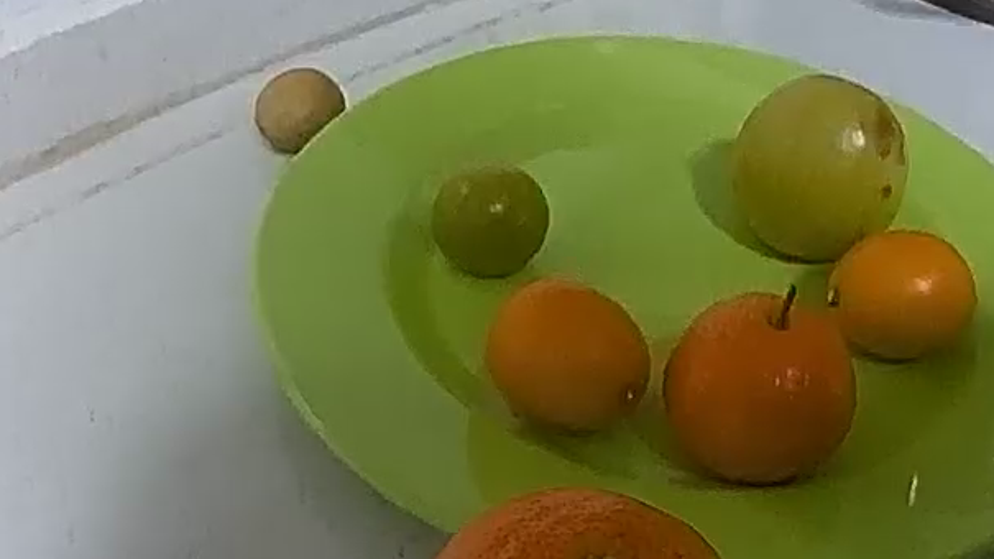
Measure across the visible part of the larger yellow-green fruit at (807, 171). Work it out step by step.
Physical size ≈ 4.8 cm
Opposite edges: (743, 211), (896, 117)
Apparent size = √((896 − 743)² + (211 − 117)²) = 180 px
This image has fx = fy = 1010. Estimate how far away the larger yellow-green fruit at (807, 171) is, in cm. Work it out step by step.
Depth = focal length × physical size / apparent size = 1010 × 4.8 / 180 = 26.9 cm
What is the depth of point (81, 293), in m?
0.253
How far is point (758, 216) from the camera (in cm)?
26.3
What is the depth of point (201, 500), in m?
0.208
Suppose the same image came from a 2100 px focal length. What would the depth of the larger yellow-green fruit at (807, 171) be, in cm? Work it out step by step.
Depth = focal length × physical size / apparent size = 2100 × 4.8 / 180 = 56.0 cm
